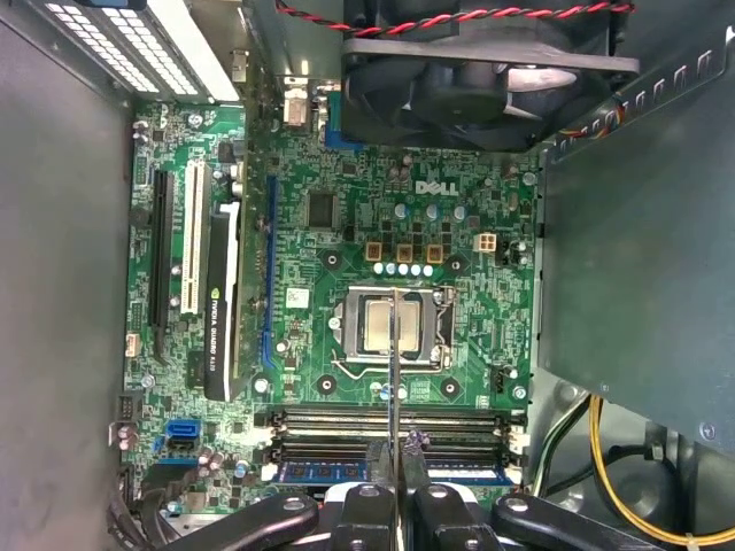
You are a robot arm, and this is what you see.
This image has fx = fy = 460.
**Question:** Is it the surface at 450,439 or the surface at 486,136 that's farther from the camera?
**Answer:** surface at 450,439

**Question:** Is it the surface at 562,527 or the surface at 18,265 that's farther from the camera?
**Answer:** surface at 18,265

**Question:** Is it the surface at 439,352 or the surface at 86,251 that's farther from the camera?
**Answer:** surface at 439,352

